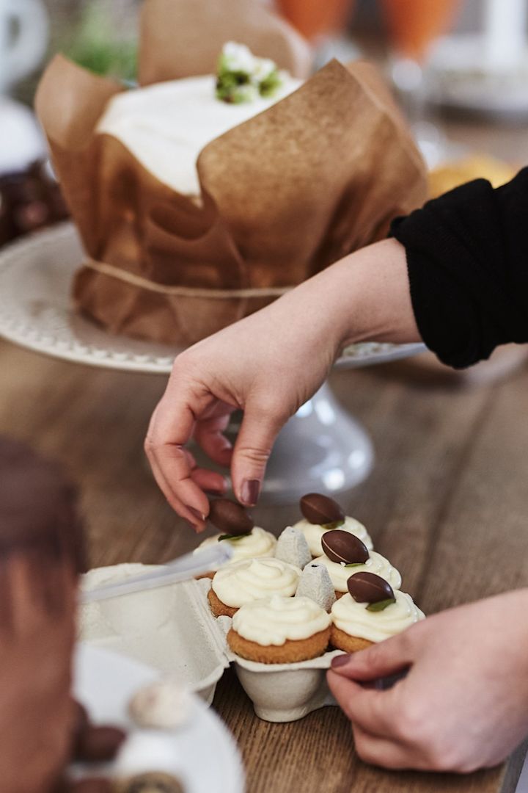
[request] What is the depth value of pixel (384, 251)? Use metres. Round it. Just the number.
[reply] 0.77
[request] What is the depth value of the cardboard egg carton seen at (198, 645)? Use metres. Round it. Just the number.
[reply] 0.65
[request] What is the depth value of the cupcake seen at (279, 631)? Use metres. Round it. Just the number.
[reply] 0.62
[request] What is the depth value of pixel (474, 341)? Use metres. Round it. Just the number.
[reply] 0.77
